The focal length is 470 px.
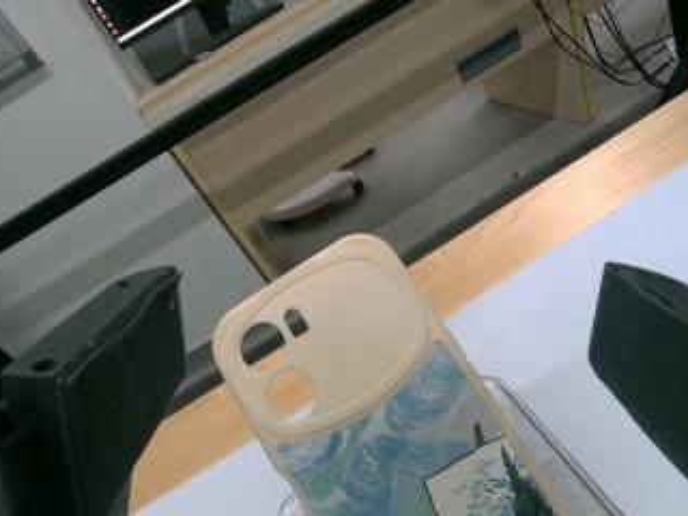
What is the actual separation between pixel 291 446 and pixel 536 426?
5.23 inches

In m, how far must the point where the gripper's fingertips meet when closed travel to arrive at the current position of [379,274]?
0.065

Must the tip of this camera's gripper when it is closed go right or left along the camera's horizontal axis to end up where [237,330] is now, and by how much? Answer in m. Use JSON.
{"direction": "left", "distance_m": 0.049}

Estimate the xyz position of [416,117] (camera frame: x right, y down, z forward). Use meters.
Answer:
(0.215, -0.422, 1.398)

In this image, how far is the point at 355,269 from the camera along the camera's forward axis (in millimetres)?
180

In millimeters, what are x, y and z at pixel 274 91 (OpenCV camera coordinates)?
(-184, -439, 1224)

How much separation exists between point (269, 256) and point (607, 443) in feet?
4.624

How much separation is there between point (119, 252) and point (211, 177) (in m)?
0.320

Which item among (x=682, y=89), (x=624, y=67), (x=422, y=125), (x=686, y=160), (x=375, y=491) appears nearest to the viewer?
(x=375, y=491)

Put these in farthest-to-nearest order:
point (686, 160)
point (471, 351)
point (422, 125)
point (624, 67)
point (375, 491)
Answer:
point (422, 125)
point (624, 67)
point (686, 160)
point (471, 351)
point (375, 491)

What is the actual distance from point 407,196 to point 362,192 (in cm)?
24.1

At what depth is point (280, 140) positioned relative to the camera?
1.293 m

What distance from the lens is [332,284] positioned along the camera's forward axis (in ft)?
0.588

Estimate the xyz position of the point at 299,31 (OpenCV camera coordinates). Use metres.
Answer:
(-0.109, -0.558, 1.142)

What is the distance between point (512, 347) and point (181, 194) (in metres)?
1.117

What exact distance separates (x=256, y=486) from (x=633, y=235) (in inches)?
11.10

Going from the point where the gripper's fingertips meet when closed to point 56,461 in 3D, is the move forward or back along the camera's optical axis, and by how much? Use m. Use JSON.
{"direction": "back", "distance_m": 0.056}

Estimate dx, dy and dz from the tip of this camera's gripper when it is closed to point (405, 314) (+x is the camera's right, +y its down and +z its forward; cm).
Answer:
(1.5, 1.4, 6.1)

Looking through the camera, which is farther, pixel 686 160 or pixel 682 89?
pixel 682 89

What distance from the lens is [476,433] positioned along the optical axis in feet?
0.543

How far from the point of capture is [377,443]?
0.167 meters

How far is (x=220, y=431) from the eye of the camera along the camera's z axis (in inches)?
13.97

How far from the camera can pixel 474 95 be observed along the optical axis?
215.0 cm

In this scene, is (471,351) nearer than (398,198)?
Yes

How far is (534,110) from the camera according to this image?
1794mm

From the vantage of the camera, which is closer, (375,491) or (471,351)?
(375,491)

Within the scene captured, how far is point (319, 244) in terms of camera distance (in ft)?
5.894
